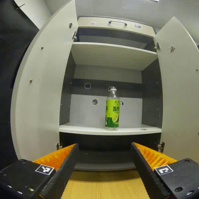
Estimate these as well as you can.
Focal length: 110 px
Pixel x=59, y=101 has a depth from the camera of 0.375 m.
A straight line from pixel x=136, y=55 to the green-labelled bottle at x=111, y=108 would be 0.358 m long.
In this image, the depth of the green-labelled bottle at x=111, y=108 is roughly 0.429 m.
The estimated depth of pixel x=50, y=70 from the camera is 0.265 m.
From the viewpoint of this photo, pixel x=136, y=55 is 0.501 m away.
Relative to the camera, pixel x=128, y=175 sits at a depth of 0.425 m.
